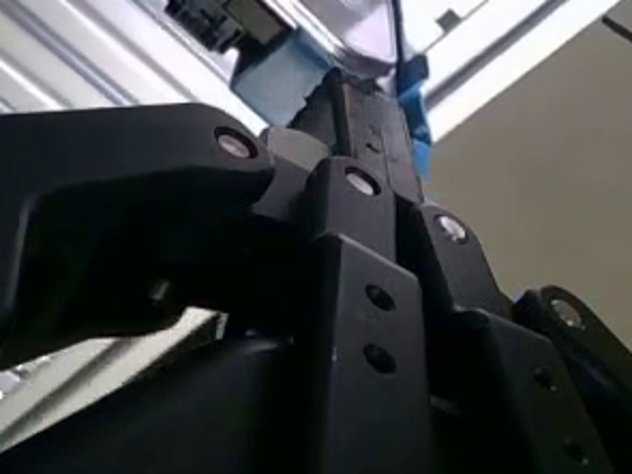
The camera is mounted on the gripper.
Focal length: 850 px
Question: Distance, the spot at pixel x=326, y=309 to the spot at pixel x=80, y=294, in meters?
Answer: 0.030

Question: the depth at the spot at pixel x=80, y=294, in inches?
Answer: 3.9

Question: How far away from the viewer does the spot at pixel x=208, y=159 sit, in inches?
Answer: 4.1

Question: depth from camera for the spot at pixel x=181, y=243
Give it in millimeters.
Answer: 108

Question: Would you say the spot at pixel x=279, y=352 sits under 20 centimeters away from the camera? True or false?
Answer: true

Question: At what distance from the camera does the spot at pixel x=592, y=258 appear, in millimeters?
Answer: 1453

